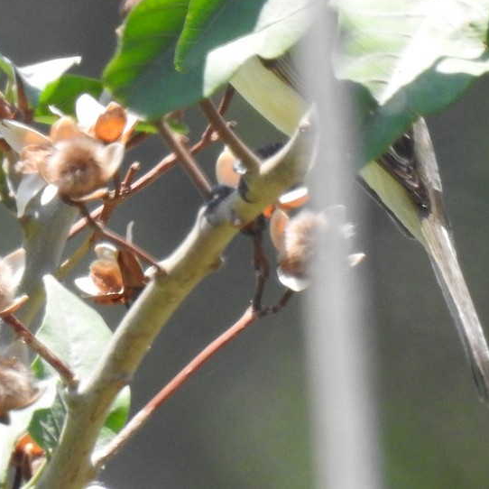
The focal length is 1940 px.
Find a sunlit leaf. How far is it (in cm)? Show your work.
Pixel: (76, 353)
Opposite edges: (59, 281), (96, 447)
Size in pixels = √((96 - 59)² + (447 - 281)²) = 170 px
Actual size ≈ 4.6 cm
Depth = focal length · actual size / size in pixels = 1940 · 4.6 / 170 = 52.5 cm
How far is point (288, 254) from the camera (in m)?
0.496
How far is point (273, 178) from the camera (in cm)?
45.3
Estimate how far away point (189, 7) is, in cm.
39.9
